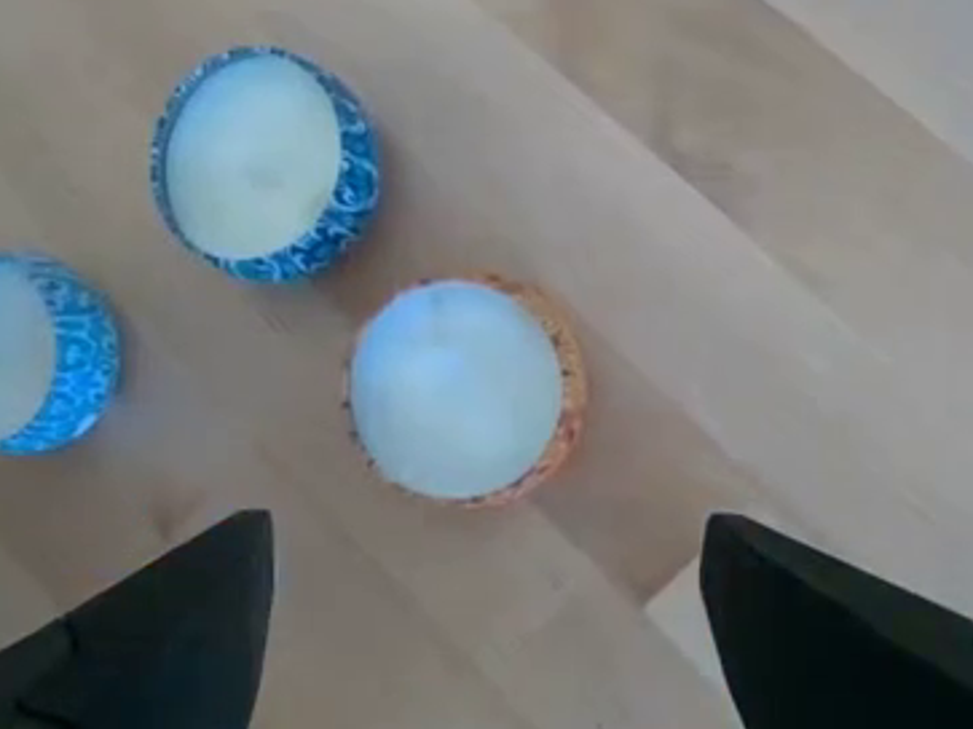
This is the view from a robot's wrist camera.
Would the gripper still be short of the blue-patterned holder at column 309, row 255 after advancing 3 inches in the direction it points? yes
